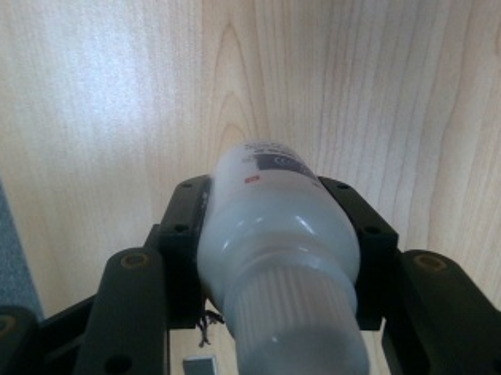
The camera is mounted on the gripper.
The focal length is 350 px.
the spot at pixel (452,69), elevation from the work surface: 0.0cm.
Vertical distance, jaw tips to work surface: 7.3cm.
